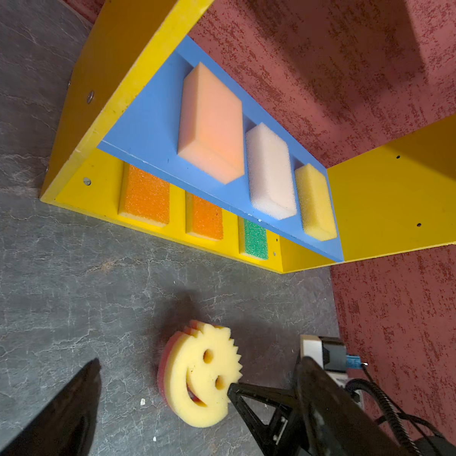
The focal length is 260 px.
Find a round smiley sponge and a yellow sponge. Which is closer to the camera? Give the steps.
Round smiley sponge: pixel (198, 371), depth ≈ 30.2 cm
Yellow sponge: pixel (317, 214), depth ≈ 40.6 cm
Depths: 30.2 < 40.6
Closer to the camera: round smiley sponge
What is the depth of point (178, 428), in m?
0.337
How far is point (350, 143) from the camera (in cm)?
66.9
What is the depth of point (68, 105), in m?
0.308
